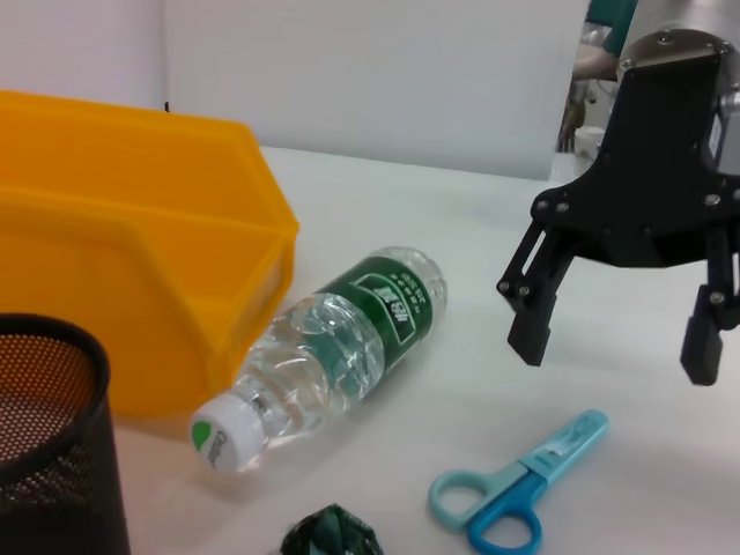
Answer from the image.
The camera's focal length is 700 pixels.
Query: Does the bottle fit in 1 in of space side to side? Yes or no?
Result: no
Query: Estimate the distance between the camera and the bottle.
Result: 13.6 in
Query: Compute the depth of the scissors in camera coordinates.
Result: 12.8 in
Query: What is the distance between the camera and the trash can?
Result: 12.1 in
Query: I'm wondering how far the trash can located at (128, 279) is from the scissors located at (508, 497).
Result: 7.7 in
